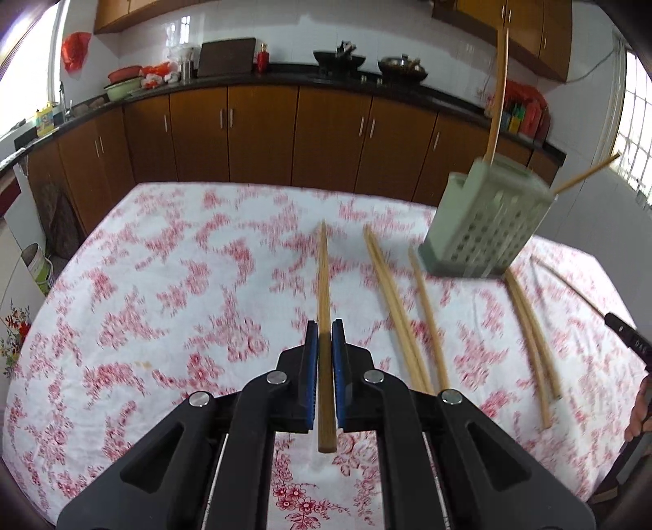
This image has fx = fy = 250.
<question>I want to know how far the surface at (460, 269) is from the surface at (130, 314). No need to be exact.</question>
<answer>About 34 cm</answer>
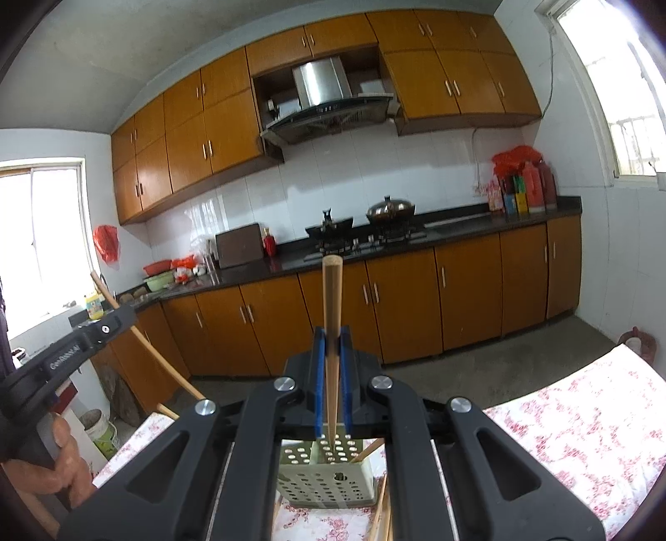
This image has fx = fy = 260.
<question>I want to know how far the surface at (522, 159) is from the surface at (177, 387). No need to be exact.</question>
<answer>About 294 cm</answer>
